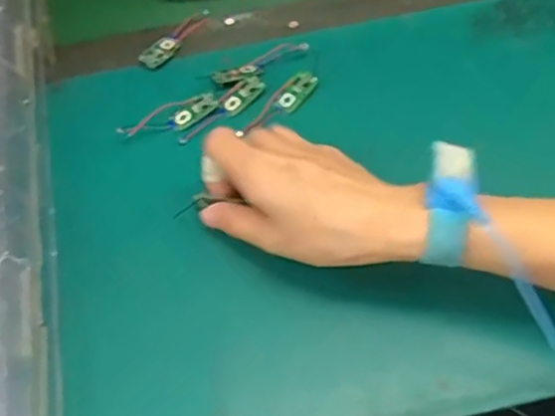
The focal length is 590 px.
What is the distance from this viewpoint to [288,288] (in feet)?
1.192

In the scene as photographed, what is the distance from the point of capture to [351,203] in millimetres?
303

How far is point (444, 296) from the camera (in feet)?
1.188

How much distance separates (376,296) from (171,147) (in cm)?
17.6

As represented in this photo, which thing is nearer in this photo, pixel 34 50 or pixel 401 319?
pixel 401 319

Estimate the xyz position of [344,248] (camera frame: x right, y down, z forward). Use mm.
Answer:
(35, 21, 304)

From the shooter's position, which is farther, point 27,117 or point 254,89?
point 254,89

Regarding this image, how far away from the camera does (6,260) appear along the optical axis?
31.7 centimetres

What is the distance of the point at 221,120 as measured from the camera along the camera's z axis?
0.427m

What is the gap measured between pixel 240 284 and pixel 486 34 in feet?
0.907

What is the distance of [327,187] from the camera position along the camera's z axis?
0.308 m

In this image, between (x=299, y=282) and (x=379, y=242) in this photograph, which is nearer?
(x=379, y=242)

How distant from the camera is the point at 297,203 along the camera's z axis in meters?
0.308

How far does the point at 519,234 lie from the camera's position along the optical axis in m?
0.293

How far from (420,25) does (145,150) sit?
0.230m

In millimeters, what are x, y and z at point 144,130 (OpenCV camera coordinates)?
(-95, -55, 425)

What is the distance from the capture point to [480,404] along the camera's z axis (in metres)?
0.323

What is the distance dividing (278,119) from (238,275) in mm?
125

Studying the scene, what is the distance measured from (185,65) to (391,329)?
251 mm

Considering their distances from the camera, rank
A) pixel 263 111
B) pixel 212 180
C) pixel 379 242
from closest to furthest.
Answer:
pixel 379 242 → pixel 212 180 → pixel 263 111

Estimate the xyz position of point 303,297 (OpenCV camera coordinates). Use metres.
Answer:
(0.016, 0.054, 0.361)

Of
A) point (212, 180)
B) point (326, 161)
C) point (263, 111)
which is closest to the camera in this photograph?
point (326, 161)

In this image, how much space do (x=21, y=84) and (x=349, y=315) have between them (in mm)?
268
